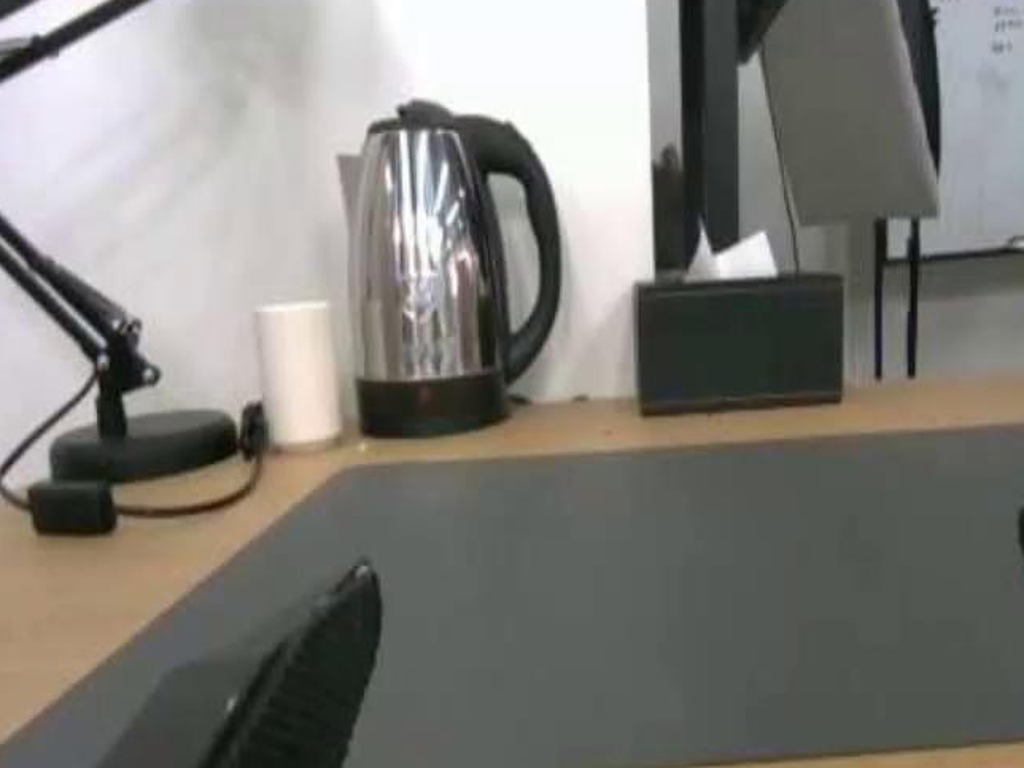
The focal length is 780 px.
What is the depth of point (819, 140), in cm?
187.7
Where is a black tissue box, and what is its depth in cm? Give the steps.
Pixel: (735, 344)
Opposite edges: (637, 347), (842, 339)
Size in the image = √((842 − 637)² + (347 − 339)²) = 205 px
Real size ≈ 19.7 cm
Depth = focal length × real size ÷ size in the image = 780 × 19.7 ÷ 205 = 75.0 cm
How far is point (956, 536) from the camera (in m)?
0.409
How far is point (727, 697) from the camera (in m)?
0.276
